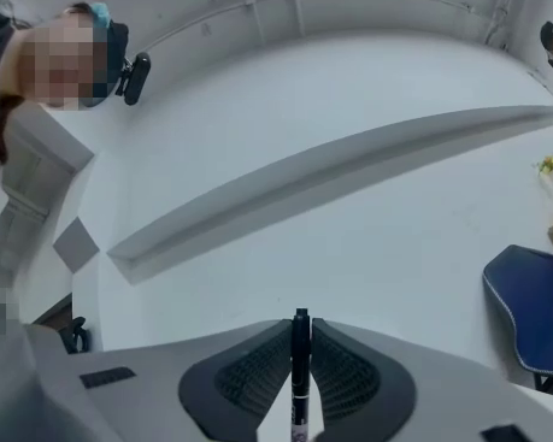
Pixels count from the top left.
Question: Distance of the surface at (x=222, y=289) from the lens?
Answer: Roughly 70.6 cm

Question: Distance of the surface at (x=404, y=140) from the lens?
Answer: Roughly 73.5 cm

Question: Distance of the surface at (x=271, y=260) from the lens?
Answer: Roughly 70.0 cm

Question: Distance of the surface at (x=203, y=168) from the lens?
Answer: Roughly 77.9 cm

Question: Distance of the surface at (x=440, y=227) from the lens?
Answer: Roughly 56.2 cm

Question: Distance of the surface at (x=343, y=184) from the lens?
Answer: Roughly 75.5 cm

